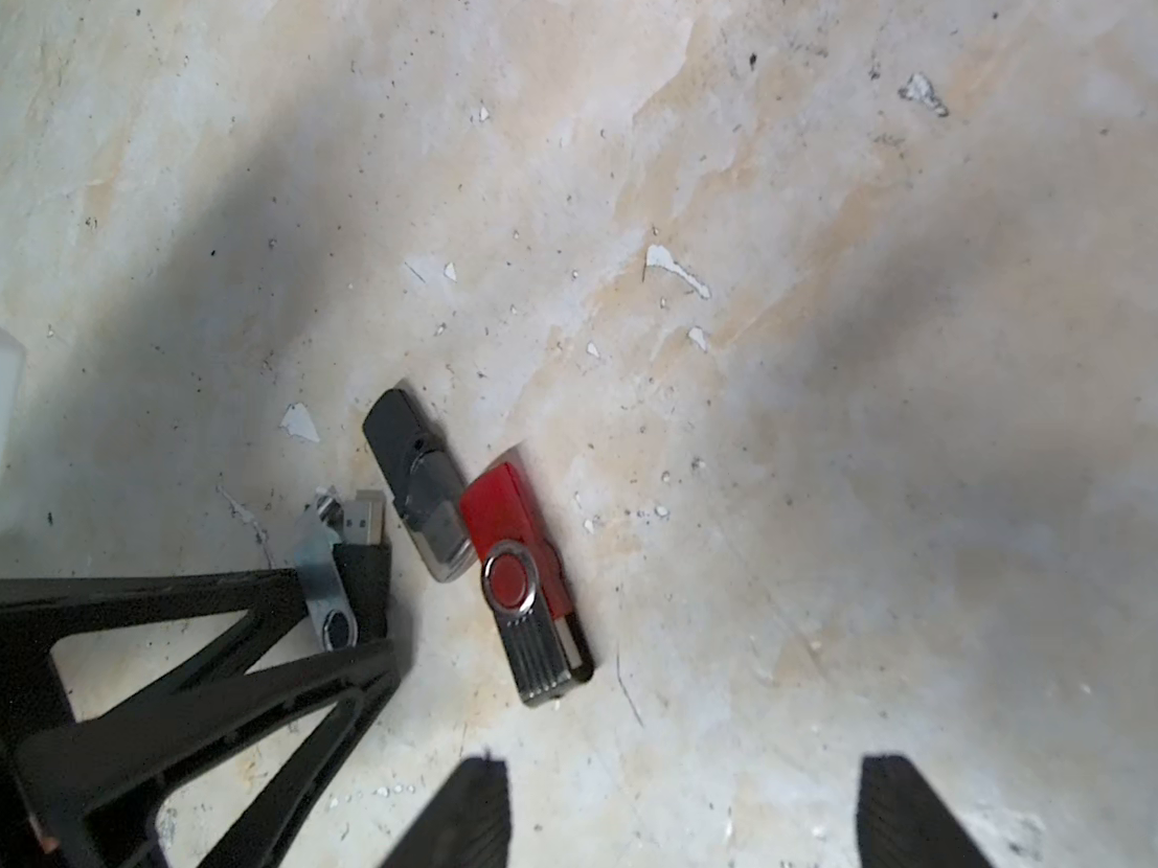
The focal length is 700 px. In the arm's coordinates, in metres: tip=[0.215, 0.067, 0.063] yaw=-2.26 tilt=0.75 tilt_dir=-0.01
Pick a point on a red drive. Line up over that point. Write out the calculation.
Red drive: at (511, 522)
Where the gripper would land: (817, 690)
Gap right in the picture ≈ -0.076 m
Gap up in the picture ≈ 0.029 m
Picture right, in the arm's axes = (cos(yaw), sin(yaw)) = (cos(-2.26), sin(-2.26)) = (-0.636, -0.772)
Picture up, in the arm's axes = (-sin(yaw), cos(yaw)) = (0.772, -0.636)
Move = gap right × picture right + gap up × picture up = -0.076 × (-0.636, -0.772) + 0.029 × (0.772, -0.636) = (0.071, 0.040) m
Goal = tip + move = (0.215, 0.067) + (0.071, 0.040) = (0.286, 0.107) m
Distance to move = √(0.071² + 0.040²) = 0.081 m
Lined up before moving (within 0.02 m)? 0.081 ≥ 0.02, so no
